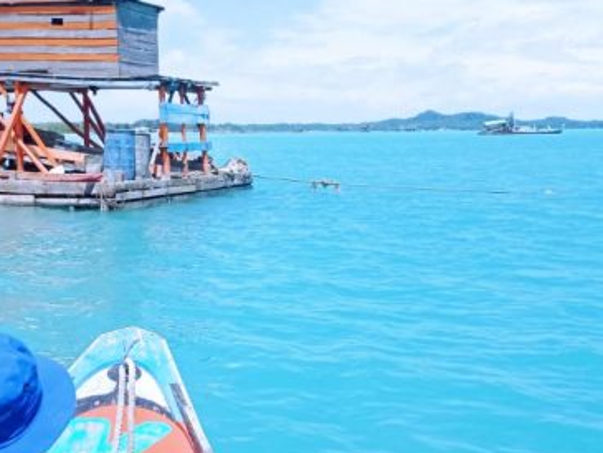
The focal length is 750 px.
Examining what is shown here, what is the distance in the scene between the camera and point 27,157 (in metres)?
25.3

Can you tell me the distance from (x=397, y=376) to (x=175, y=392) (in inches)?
184

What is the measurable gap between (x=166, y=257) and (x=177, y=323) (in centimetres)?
551

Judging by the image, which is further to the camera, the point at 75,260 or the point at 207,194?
the point at 207,194

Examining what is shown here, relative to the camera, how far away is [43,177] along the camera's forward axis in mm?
23731

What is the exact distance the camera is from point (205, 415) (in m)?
8.40

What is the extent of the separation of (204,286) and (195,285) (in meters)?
0.20

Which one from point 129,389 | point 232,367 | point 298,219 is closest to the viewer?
point 129,389

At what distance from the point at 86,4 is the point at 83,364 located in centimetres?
2273

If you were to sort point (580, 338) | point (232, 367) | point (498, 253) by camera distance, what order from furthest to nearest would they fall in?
point (498, 253)
point (580, 338)
point (232, 367)

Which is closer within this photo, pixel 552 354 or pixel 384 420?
pixel 384 420

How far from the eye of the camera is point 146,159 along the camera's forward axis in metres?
26.7

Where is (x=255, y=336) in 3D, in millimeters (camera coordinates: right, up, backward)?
(-726, -1674, -11465)

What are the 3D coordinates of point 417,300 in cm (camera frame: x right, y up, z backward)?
(209, -135, -1432)

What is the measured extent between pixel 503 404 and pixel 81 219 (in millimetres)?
15906

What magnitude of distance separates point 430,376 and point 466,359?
0.96m

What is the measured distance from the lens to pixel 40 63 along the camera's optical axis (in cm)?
2629

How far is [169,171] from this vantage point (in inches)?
1131

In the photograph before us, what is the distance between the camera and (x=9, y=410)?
2057mm

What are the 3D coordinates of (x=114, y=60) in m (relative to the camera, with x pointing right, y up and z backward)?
(-6.77, 6.04, -26.34)

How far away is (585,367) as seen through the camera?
10.7 meters

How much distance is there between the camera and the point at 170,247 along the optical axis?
730 inches

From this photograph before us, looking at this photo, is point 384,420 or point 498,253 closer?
point 384,420
